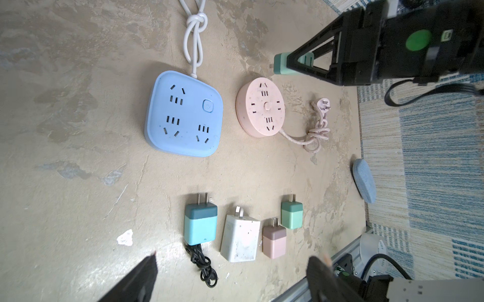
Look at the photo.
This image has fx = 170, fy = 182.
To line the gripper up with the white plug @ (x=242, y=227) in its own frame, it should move 0.5 in to the right and 5.3 in down.
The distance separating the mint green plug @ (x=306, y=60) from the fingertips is 9.2 in.
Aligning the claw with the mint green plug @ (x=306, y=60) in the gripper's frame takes 3.9 in to the right and 3.3 in up.
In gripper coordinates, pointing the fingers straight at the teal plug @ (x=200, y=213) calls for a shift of 1.8 in to the left and 3.6 in down.
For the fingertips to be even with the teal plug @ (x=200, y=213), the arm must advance 4.1 in.
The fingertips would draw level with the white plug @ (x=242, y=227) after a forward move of 4.7 in.
